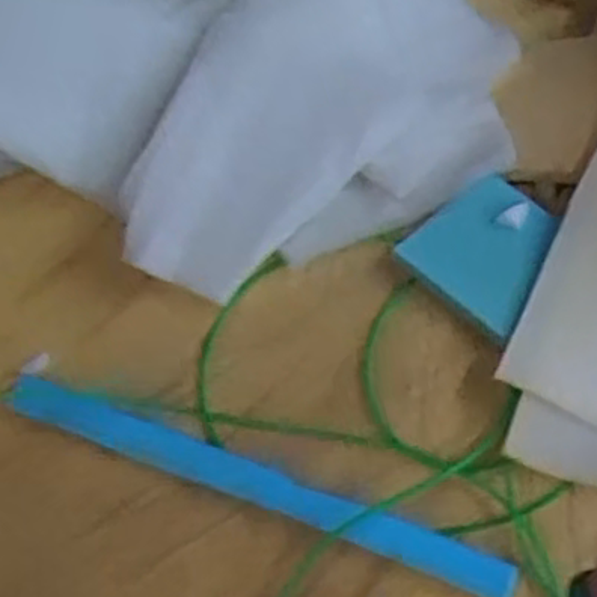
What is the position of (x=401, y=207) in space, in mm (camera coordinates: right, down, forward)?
(161, -142, 1525)

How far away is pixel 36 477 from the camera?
4.674 feet

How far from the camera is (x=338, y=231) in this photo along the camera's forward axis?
1.500 metres

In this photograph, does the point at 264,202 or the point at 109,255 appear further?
the point at 264,202

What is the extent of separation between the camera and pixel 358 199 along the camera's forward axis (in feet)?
4.963

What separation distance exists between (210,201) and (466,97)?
1.505ft

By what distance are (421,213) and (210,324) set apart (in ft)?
1.226

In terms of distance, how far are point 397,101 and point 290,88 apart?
0.595ft

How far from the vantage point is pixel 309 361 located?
1.486m

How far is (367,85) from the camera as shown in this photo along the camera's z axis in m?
1.583

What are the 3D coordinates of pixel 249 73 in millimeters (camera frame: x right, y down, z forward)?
(-75, -351, 1548)

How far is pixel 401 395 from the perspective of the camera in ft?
4.465

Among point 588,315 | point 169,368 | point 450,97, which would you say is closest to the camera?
point 588,315

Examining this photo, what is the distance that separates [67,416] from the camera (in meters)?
1.381

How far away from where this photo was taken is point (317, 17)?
1.522 meters

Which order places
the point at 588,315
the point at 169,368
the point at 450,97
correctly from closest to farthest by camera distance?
the point at 588,315 < the point at 169,368 < the point at 450,97

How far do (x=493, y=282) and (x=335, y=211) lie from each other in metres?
0.265

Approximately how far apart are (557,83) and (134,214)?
0.715 metres

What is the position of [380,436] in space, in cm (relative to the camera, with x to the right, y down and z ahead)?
(11.4, 19.0, 134.6)

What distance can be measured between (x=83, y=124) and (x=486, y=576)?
992 mm

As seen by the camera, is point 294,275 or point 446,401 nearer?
point 446,401

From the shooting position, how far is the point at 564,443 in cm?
124.8
